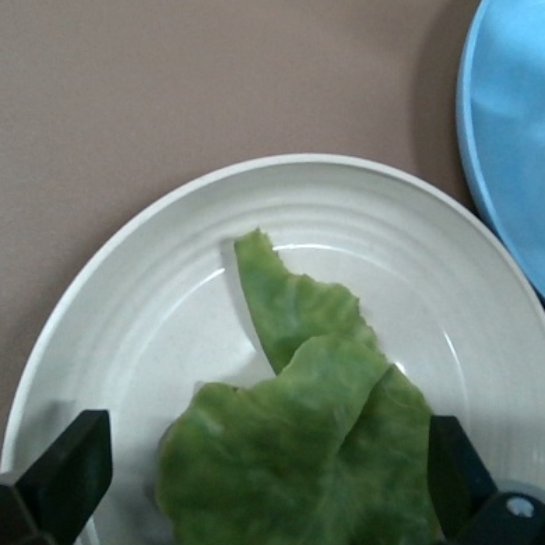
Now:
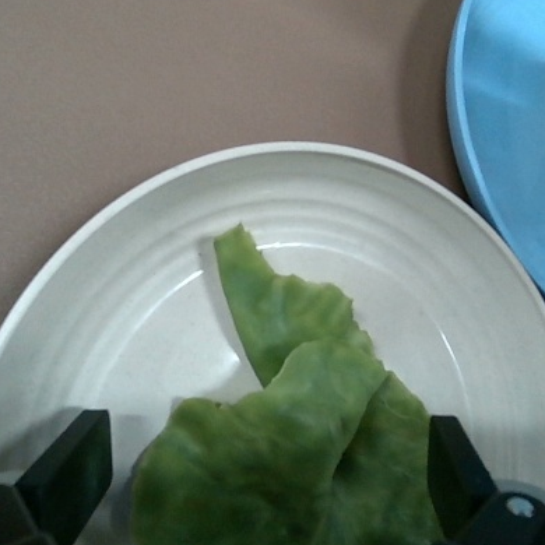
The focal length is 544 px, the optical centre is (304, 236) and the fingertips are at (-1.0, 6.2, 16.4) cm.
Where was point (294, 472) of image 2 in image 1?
[301, 451]
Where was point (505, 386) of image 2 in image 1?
[502, 381]
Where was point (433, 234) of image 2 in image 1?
[438, 238]
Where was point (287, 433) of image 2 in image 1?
[295, 417]
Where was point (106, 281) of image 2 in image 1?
[139, 277]
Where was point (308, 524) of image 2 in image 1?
[312, 497]
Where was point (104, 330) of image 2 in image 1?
[136, 320]
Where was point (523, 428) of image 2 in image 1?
[517, 420]
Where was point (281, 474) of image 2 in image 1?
[289, 452]
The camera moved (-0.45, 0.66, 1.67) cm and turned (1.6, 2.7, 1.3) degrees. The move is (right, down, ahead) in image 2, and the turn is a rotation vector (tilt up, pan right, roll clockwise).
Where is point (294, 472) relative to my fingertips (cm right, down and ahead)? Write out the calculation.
Match in image 1: (301, 451)
Lens distortion: small
Corrected for the turn = (301, 451) rotated by (-1.6, -2.7, -1.3) degrees = (280, 469)
Shift in x = 280 − 294 = -14 px
Pixels from centre = 280 − 304 = -24 px
Depth = (focal length × move right − pixels from centre × move ahead) / shift = (544 × (-0.45) − (-24) × 1.67) / (-14) = (-244.8 − (-40.08)) / (-14) = -204.72 / (-14) = 14.6 cm
Right of the camera = (x − centre x) × depth / focal length = (294 − 304) × 14.6 / 544 = -0.3 cm
Down from the camera = (y − centre y) × depth / focal length = (472 − 236) × 14.6 / 544 = 6.3 cm
From the fingertips = (right, down, depth) − fingertips = (-0.3, 6.3, 14.6) − (-1.0, 6.2, 16.4) = (0.7, 0.1, -1.8) cm
Between the fingers? yes
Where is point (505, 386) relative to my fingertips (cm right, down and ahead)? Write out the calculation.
Match in image 1: (502, 381)
Lens distortion: small
Corrected for the turn = (502, 381) rotated by (-1.6, -2.7, -1.3) degrees = (478, 391)
Shift in x = 478 − 505 = -27 px
Pixels from centre = 478 − 304 = 174 px
Depth = (focal length × move right − pixels from centre × move ahead) / shift = (544 × (-0.45) − 174 × 1.67) / (-27) = (-244.8 − 290.58) / (-27) = -535.38 / (-27) = 19.8 cm
Right of the camera = (x − centre x) × depth / focal length = (505 − 304) × 19.8 / 544 = 7.3 cm
Down from the camera = (y − centre y) × depth / focal length = (386 − 236) × 19.8 / 544 = 5.5 cm
From the fingertips = (right, down, depth) − fingertips = (7.3, 5.5, 19.8) − (-1.0, 6.2, 16.4) = (8.3, -0.7, 3.4) cm
Between the fingers? no
